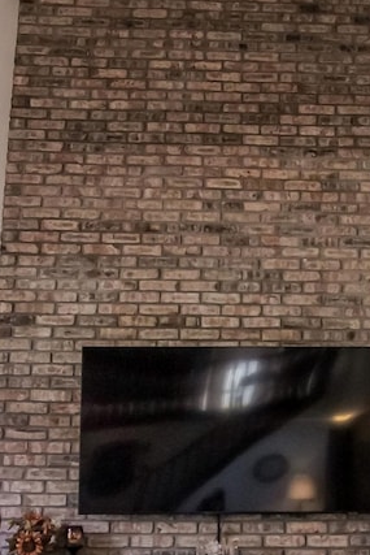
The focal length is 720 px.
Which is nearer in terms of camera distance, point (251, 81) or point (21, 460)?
point (21, 460)

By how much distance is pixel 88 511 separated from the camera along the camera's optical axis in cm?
331

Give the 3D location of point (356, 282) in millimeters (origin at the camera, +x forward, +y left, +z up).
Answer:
(3772, -902, -32)

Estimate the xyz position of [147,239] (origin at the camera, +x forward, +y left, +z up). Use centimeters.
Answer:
(389, 19, 18)

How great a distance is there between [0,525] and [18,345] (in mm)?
906

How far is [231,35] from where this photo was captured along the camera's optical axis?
434 cm

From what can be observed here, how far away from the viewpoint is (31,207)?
3.97 meters

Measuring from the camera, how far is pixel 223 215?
3928 millimetres

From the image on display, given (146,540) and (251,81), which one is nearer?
(146,540)

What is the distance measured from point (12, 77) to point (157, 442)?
7.42 ft

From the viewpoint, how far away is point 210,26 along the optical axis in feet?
14.3

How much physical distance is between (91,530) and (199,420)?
0.74 m

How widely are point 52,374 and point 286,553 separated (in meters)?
1.46

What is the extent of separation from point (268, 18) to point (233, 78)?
44 cm

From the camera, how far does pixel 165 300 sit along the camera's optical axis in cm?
376

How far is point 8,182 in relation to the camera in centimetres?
402

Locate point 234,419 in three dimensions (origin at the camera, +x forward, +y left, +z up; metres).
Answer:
(3.44, -0.24, -0.69)

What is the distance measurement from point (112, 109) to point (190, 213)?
749 millimetres

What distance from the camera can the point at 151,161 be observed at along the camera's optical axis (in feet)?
13.3

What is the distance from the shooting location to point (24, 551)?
3099mm

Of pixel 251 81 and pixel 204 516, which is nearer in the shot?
pixel 204 516
